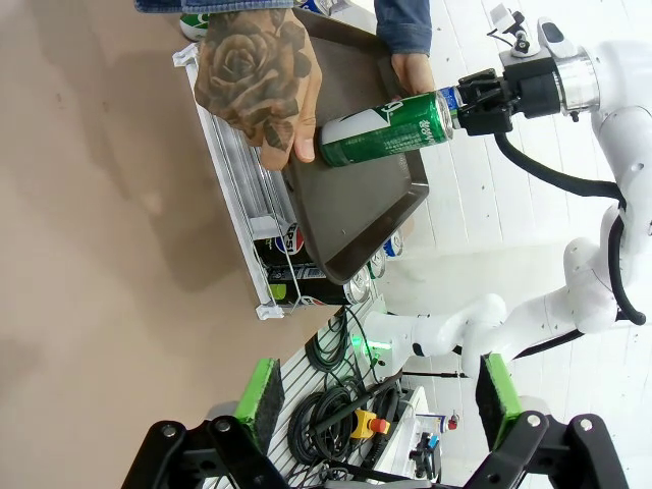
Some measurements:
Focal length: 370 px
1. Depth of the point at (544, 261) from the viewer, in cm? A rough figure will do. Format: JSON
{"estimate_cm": 174}
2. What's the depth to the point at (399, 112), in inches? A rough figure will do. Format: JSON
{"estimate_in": 14}
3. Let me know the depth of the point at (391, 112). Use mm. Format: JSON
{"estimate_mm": 353}
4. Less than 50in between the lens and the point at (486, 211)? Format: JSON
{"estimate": false}
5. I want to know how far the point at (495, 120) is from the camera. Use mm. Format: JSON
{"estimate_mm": 392}
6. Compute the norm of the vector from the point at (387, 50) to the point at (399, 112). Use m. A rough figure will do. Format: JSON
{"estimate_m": 0.31}
